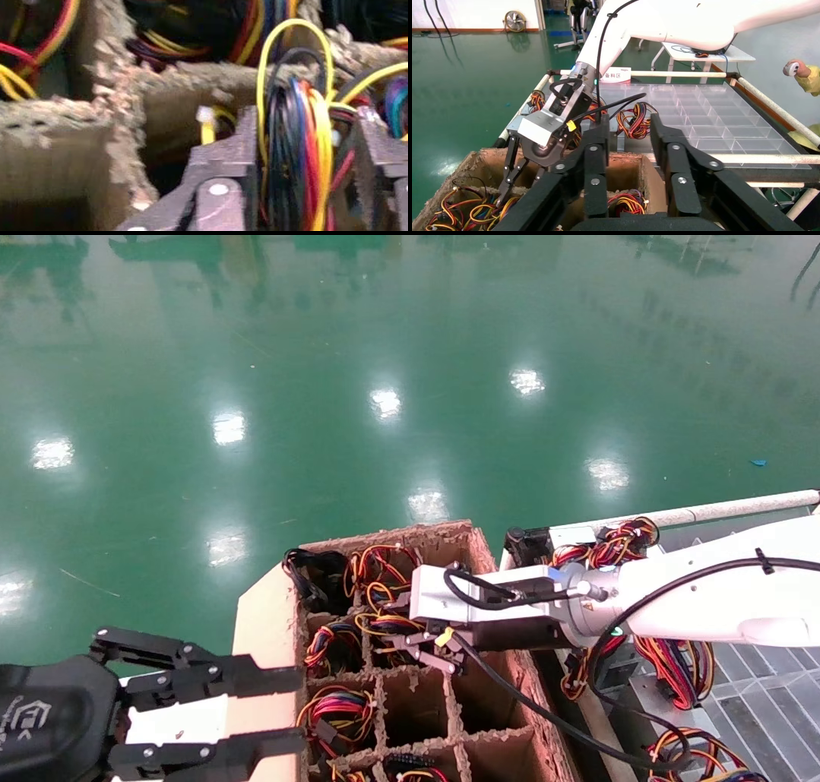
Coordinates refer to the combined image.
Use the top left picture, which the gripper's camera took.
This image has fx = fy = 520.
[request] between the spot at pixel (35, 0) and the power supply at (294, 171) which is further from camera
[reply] the spot at pixel (35, 0)
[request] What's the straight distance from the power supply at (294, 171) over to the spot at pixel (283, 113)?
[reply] approx. 1.9 centimetres
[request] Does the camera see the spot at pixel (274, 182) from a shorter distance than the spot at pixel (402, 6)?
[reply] yes
